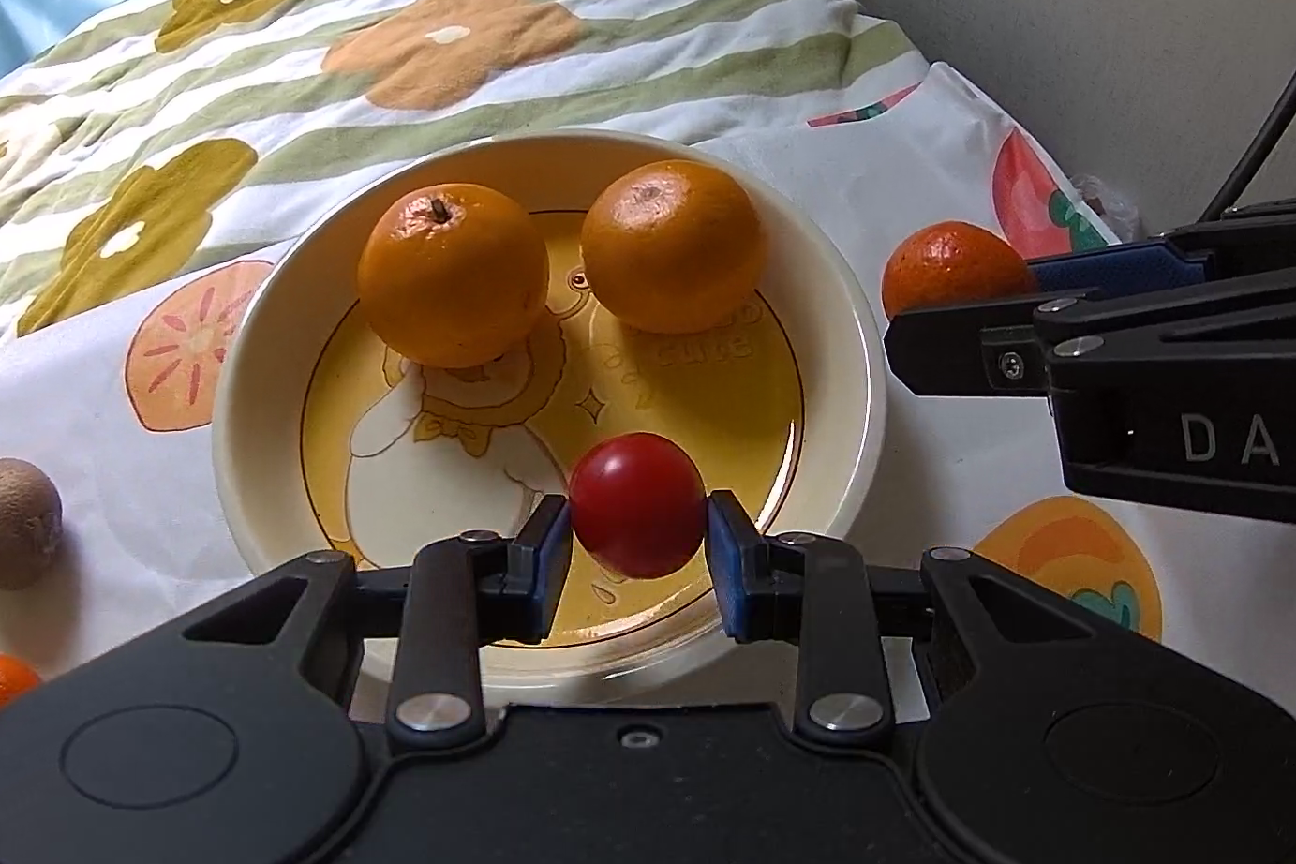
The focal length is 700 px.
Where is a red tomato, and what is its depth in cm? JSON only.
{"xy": [633, 491], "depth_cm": 13.9}
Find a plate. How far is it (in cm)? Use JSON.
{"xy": [368, 454], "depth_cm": 20.6}
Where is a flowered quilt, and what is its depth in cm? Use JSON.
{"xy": [207, 115], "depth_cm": 62.7}
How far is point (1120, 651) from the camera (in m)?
0.062
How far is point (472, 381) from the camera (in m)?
0.221
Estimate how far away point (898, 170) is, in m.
0.290
